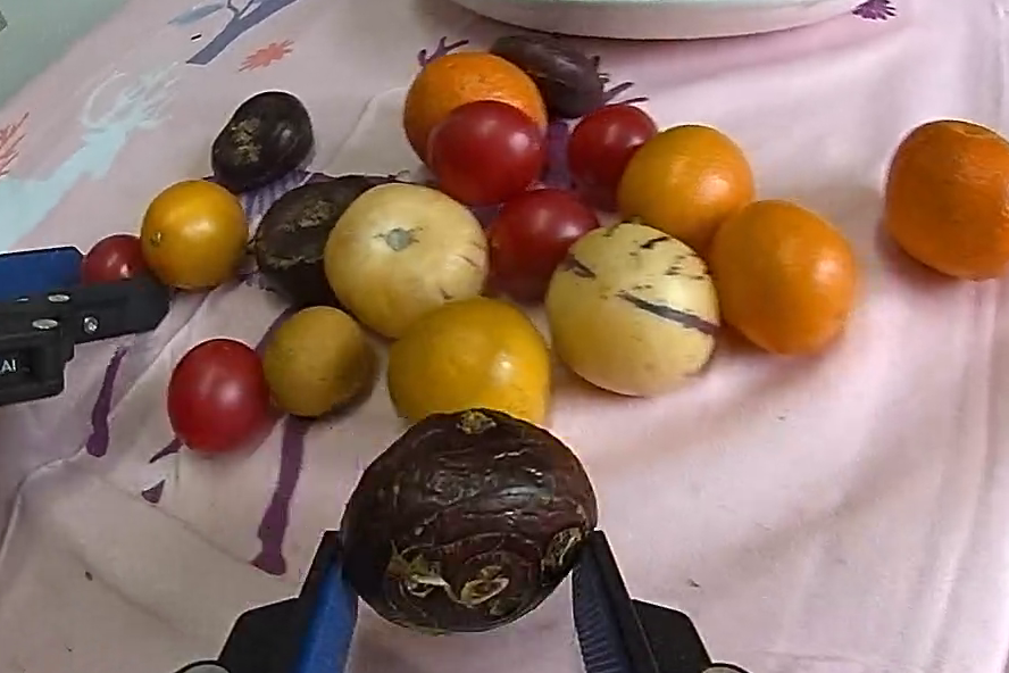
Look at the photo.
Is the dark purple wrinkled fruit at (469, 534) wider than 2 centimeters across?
Yes.
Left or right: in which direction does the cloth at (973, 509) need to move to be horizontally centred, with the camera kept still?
Left.
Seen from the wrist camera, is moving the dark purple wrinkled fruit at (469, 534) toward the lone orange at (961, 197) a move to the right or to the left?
Right.
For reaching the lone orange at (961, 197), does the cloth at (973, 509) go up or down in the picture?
Up.
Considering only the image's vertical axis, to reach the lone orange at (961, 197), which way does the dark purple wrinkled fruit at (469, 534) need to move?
Up.
